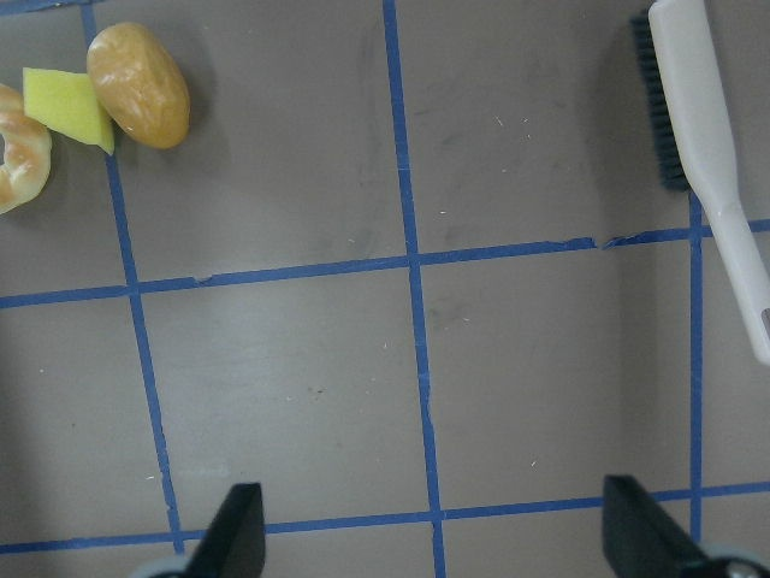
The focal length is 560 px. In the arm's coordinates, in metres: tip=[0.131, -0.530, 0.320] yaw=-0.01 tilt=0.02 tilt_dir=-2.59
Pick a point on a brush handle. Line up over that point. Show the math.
Brush handle: pixel (734, 237)
Going straight down, the gripper lands at: (410, 314)
Error right in the picture ≈ 0.234 m
Error up in the picture ≈ 0.063 m
Picture right, in the arm's axes = (cos(yaw), sin(yaw)) = (cos(-0.01), sin(-0.01)) = (1.000, -0.010)
Picture up, in the arm's axes = (-sin(yaw), cos(yaw)) = (0.010, 1.000)
Move = error right * picture right + error up * picture up = 0.234 * (1.000, -0.010) + 0.063 * (0.010, 1.000) = (0.235, 0.061) m
Goal = tip + move = (0.131, -0.530) + (0.235, 0.061) = (0.366, -0.469) m
Length of the move = sqrt(0.235^2 + 0.061^2) = 0.243 m
Lined up before the move (within 0.02 m)? 0.243 >= 0.02, so no
